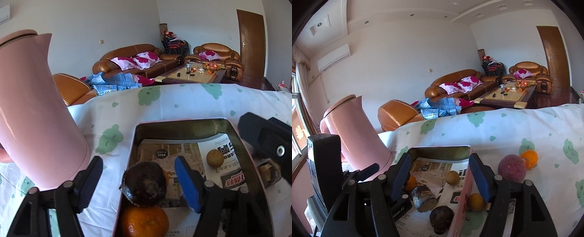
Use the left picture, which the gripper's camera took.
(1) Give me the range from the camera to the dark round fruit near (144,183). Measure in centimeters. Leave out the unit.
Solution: 10
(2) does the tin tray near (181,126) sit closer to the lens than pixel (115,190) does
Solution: no
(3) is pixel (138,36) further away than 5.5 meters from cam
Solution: no
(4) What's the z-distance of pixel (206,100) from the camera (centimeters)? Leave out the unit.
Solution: 23
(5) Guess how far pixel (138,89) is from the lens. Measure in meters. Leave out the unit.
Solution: 0.27
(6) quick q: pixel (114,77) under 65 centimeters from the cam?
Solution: no
